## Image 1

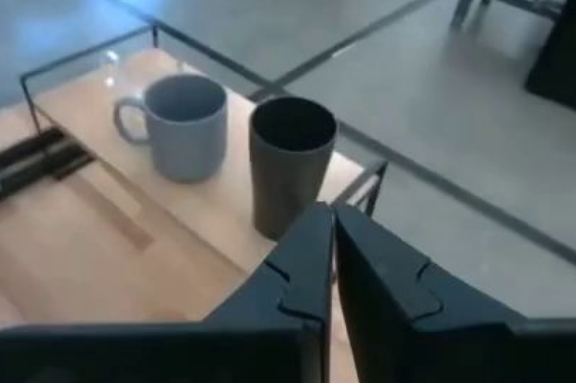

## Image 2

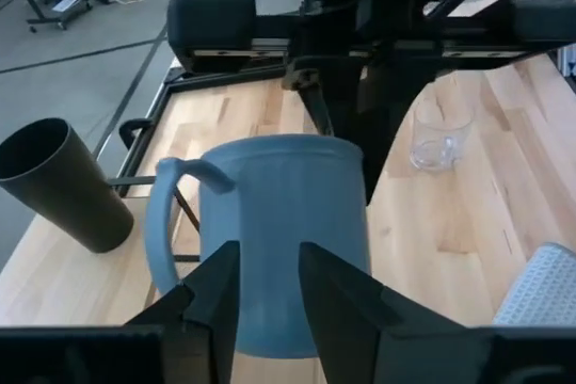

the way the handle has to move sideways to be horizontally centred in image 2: right.
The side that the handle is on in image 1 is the left.
